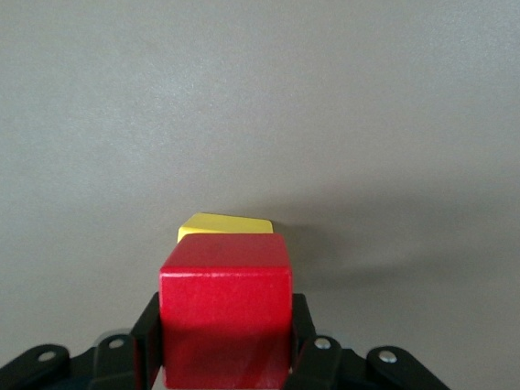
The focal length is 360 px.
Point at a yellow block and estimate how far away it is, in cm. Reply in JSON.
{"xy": [202, 223], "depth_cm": 19.6}
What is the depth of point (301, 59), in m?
0.216
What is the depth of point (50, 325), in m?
0.234
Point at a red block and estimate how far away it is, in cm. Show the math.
Pixel: (226, 290)
Edges: (160, 311), (291, 311)
Size in pixels = 291 - 160 = 131 px
True size ≈ 4.9 cm
Distance = focal length · true size / size in pixels = 360 · 4.9 / 131 = 13.5 cm
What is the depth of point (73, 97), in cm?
22.1
